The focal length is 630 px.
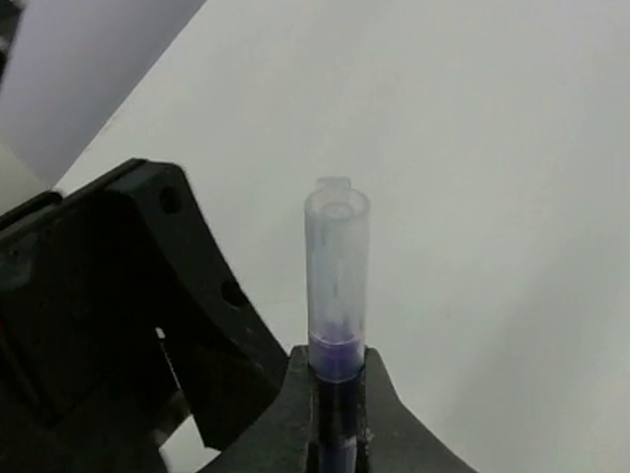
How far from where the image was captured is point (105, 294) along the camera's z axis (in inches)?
7.04

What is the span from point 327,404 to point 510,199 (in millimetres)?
332

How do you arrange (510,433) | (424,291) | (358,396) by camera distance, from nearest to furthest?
(358,396) < (510,433) < (424,291)

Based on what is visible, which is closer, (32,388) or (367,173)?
(32,388)

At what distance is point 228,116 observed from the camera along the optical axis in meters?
0.563

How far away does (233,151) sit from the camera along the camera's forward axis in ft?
1.779

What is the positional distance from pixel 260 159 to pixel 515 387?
27.6cm

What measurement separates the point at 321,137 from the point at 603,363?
10.79 inches

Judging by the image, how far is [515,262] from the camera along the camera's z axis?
1.326 feet

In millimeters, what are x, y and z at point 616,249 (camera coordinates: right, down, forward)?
(189, 8, 382)

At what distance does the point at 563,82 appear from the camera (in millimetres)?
448

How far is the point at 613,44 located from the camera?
44.7cm

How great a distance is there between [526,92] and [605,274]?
153mm

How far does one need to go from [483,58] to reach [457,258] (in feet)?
0.550

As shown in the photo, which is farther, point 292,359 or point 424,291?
point 424,291

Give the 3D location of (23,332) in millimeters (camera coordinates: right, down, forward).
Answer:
(-73, 24, 158)

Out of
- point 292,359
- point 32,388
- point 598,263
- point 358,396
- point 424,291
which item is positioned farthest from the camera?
point 424,291

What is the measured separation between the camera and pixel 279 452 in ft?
0.281

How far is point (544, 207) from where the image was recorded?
1.353 ft

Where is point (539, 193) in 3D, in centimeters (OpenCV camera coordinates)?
(15.2, -2.9, 41.8)

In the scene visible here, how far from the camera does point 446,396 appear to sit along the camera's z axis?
38.3 cm

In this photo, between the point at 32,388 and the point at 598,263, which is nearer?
the point at 32,388

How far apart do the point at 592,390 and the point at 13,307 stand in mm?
315
